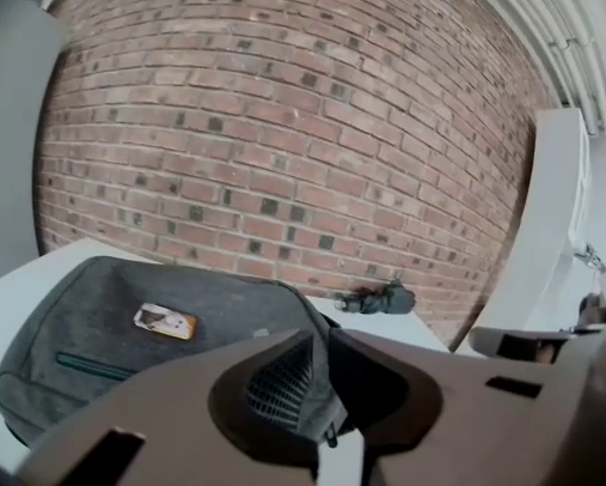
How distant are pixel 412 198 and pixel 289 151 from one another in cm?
39.9

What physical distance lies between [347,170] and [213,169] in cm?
35.3

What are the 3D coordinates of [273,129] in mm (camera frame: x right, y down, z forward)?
(-79, -284, 409)

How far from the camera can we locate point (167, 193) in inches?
16.86

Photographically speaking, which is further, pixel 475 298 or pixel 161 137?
pixel 475 298

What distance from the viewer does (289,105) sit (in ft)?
1.287

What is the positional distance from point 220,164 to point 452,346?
4.861 feet

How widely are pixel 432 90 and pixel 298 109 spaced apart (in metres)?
0.453

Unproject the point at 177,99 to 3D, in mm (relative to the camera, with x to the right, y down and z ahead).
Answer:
(-338, -372, 351)

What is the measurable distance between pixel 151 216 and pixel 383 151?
689 millimetres

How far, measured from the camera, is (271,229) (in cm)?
49.0

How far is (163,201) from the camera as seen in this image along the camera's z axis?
43.3 cm

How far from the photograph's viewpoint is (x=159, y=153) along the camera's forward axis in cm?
39.1

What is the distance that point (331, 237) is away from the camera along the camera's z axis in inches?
20.28

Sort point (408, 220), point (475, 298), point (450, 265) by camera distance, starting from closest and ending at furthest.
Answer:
1. point (408, 220)
2. point (450, 265)
3. point (475, 298)

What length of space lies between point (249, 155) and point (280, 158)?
7.9cm

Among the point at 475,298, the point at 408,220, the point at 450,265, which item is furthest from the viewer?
the point at 475,298

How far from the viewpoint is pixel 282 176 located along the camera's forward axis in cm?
44.9

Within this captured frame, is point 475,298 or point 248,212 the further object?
point 475,298

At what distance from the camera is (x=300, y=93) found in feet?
1.259

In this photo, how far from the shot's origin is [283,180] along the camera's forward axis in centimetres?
45.2

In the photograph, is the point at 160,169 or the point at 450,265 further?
the point at 450,265

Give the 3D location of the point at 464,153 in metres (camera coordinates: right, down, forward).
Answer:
(0.578, -0.326, 0.467)
